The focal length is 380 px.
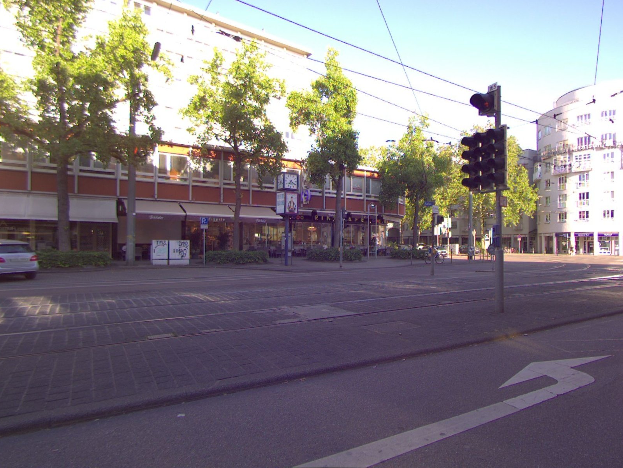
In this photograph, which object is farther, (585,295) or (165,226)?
(165,226)

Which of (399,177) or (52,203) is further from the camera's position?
(399,177)

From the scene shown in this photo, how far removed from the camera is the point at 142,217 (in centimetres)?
2788

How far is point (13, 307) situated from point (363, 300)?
698cm

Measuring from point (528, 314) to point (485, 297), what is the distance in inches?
83.1

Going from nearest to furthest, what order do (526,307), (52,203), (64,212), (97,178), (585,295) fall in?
1. (526,307)
2. (585,295)
3. (64,212)
4. (52,203)
5. (97,178)

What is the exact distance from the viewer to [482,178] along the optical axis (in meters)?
7.19

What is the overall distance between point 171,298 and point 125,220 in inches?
596

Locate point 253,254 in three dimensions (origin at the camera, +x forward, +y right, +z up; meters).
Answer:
(24.02, -3.58, -1.25)

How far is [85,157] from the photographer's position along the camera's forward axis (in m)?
24.7

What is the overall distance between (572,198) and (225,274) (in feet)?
200

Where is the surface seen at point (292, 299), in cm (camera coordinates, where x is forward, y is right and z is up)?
(879, -44, -145)

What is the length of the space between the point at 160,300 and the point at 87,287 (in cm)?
516

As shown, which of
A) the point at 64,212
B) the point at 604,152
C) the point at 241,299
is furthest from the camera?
the point at 604,152

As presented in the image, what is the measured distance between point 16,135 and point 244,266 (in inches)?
596

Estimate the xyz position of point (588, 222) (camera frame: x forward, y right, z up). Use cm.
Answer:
(5663, 4233, 163)

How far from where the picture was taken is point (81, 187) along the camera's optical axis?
24.4 metres

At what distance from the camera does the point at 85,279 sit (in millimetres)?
15785

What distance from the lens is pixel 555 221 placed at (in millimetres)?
60569

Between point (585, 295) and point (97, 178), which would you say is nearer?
point (585, 295)

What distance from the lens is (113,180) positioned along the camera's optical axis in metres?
25.2

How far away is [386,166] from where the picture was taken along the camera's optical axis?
105 feet

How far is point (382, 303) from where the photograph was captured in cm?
819
